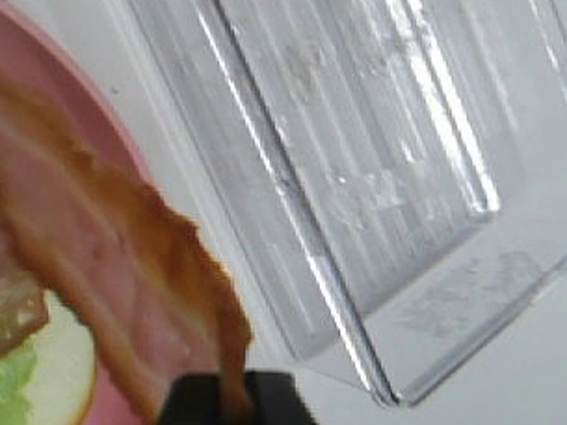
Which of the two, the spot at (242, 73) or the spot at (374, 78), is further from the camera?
The spot at (374, 78).

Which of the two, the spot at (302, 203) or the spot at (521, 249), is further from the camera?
The spot at (521, 249).

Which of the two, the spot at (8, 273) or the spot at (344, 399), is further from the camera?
The spot at (344, 399).

